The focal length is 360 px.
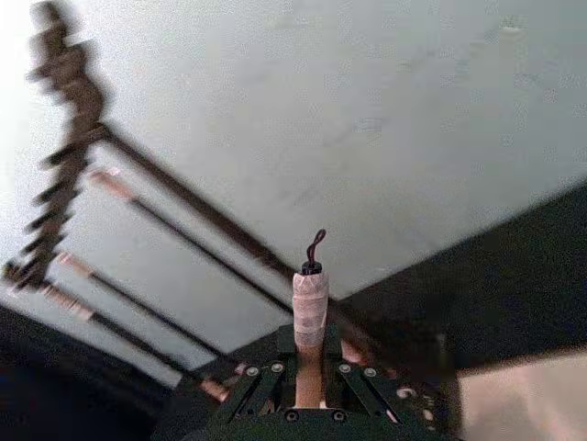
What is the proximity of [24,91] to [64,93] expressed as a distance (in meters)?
0.32

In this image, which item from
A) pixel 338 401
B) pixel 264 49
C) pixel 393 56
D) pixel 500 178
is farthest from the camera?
pixel 500 178

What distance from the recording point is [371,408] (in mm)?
124

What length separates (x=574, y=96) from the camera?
0.28 m

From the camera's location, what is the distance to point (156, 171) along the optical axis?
21.0 centimetres

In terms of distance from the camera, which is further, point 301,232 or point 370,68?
point 301,232

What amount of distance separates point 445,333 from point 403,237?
0.13 metres

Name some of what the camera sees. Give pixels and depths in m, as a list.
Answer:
- handle (310, 308): 0.148 m

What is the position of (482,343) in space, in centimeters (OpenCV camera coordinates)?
(16.2, 10.3, 30.3)

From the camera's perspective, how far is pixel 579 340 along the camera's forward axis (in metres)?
0.25

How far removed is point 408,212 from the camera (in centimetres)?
40.0

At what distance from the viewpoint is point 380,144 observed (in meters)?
0.35

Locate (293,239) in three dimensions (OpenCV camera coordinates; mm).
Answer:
(2, 24, 479)

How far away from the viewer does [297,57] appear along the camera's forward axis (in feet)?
1.04

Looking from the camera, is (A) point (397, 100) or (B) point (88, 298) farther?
(B) point (88, 298)

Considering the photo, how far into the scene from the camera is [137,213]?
0.53m

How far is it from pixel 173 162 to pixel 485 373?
1.263 ft

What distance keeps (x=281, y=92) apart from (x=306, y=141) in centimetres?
5.7
